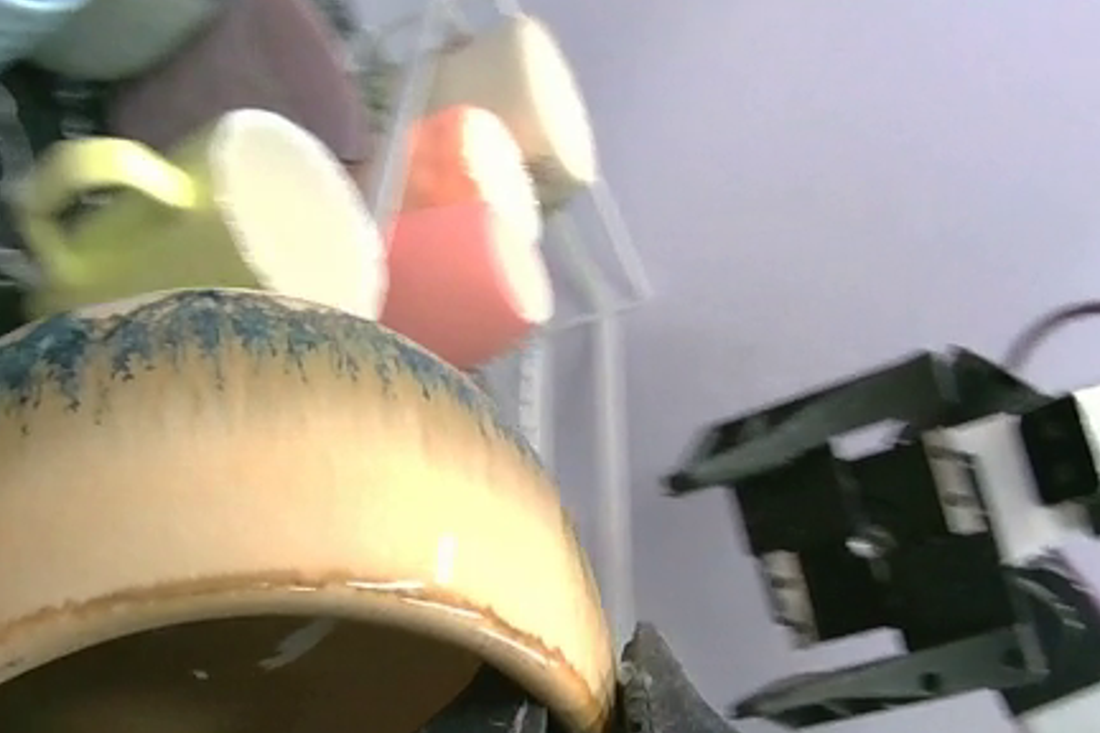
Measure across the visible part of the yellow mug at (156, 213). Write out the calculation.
Physical span ≈ 12.5 cm
Endpoints: (19, 212), (367, 215)
Span in pixels = sqrt((367 - 19)^2 + (215 - 212)^2) = 348 px
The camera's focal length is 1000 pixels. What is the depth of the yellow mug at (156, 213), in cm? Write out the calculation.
Distance from the camera = focal length * physical span / span in pixels = 1000 * 12.5 / 348 = 35.9 cm
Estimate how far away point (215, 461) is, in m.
0.09
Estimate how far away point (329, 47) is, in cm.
48.6
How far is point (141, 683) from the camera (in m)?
0.15
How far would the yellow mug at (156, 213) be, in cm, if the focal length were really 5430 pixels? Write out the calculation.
Distance from the camera = focal length * physical span / span in pixels = 5430 * 12.5 / 348 = 195.0 cm
